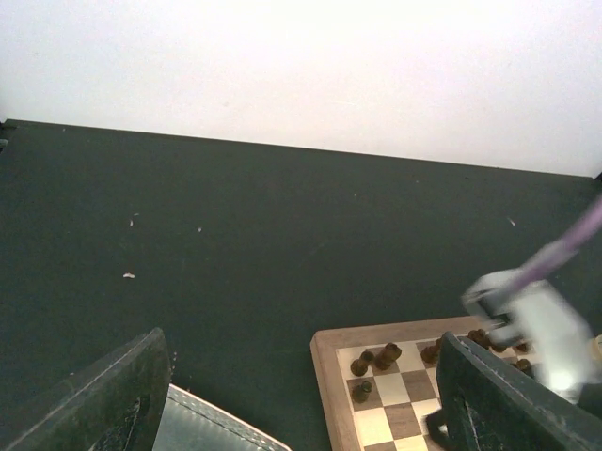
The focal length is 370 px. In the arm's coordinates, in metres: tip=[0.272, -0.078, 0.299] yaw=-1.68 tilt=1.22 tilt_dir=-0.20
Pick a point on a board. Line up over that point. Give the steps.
Board: pixel (386, 423)
Going straight down, the gripper lands: below the picture
Error right in the picture ≈ 0.138 m
Error up in the picture ≈ 0.062 m
Picture right, in the arm's axes = (cos(yaw), sin(yaw)) = (cos(-1.68), sin(-1.68)) = (-0.109, -0.994)
Picture up, in the arm's axes = (-sin(yaw), cos(yaw)) = (0.994, -0.109)
Move = error right * picture right + error up * picture up = 0.138 * (-0.109, -0.994) + 0.062 * (0.994, -0.109) = (0.047, -0.144) m
New position = tip + move = (0.272, -0.078) + (0.047, -0.144) = (0.319, -0.222) m
Distance to move = sqrt(0.047^2 + (-0.144)^2) = 0.151 m
Lined up to begin with (within 0.02 m)? 0.151 >= 0.02, so no
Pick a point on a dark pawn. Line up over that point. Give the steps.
Dark pawn: pixel (360, 365)
Going straight down, the gripper lands: below the picture
Error right in the picture ≈ 0.112 m
Error up in the picture ≈ 0.109 m
Picture right, in the arm's axes = (cos(yaw), sin(yaw)) = (cos(-1.68), sin(-1.68)) = (-0.109, -0.994)
Picture up, in the arm's axes = (-sin(yaw), cos(yaw)) = (0.994, -0.109)
Move = error right * picture right + error up * picture up = 0.112 * (-0.109, -0.994) + 0.109 * (0.994, -0.109) = (0.096, -0.123) m
New position = tip + move = (0.272, -0.078) + (0.096, -0.123) = (0.368, -0.201) m
Distance to move = sqrt(0.096^2 + (-0.123)^2) = 0.156 m
Lined up to begin with (within 0.02 m)? 0.156 >= 0.02, so no
